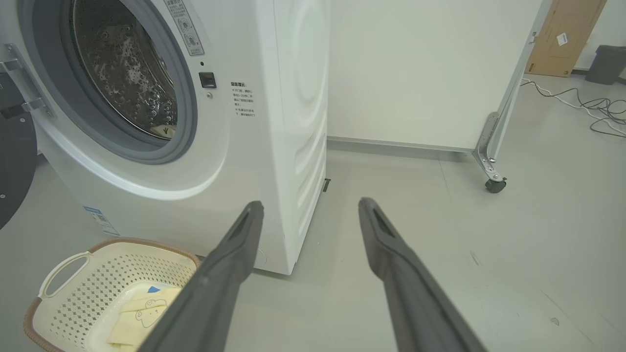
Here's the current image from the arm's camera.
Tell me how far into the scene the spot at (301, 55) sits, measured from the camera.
421 millimeters.
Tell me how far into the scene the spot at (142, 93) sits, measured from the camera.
545 millimeters.
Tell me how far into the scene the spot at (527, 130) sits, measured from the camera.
1257 millimeters.
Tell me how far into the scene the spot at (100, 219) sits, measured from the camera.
654 millimeters.
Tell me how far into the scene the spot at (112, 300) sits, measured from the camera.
552 millimeters.
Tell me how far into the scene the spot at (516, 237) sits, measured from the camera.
696 millimeters.
